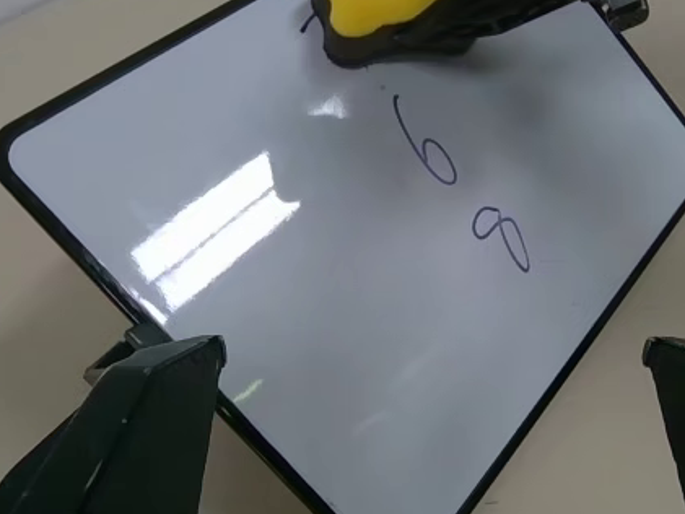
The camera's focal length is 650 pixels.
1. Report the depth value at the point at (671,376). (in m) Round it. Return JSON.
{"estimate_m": 0.09}
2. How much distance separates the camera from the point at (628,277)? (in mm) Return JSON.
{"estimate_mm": 291}
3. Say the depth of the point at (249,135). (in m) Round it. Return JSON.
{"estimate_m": 0.23}
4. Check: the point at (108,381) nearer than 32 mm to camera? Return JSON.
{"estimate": false}
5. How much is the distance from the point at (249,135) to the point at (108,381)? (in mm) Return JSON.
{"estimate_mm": 160}
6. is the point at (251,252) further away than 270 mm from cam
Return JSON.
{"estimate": false}
